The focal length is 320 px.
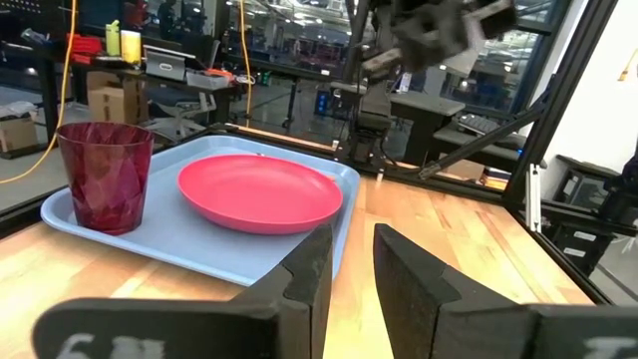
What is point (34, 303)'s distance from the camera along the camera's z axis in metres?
0.280

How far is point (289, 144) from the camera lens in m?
0.824

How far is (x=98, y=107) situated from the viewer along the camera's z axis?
3214mm

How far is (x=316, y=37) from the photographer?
11.958 ft

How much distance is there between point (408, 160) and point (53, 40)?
2558 mm

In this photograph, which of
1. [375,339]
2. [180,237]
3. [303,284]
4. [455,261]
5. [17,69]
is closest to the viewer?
[303,284]

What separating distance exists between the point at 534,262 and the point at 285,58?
139.95 inches

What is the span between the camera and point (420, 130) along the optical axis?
1244 millimetres

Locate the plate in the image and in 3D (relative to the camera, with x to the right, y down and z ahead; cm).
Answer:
(260, 192), at (-10.4, 1.7, 55.1)

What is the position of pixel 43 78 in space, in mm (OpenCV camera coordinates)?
(-2132, -799, 2444)

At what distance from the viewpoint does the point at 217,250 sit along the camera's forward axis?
0.396 meters

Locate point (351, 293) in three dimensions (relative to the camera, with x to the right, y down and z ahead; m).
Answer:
(0.035, 0.130, 0.379)

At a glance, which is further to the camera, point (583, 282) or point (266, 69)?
point (266, 69)

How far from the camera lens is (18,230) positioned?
0.360 meters

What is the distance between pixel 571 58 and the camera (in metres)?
0.623

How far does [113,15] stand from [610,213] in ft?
13.199

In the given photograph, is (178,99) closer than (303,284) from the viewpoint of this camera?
No

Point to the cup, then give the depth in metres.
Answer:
(105,174), 0.344 metres

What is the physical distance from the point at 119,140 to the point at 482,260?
55.2 cm
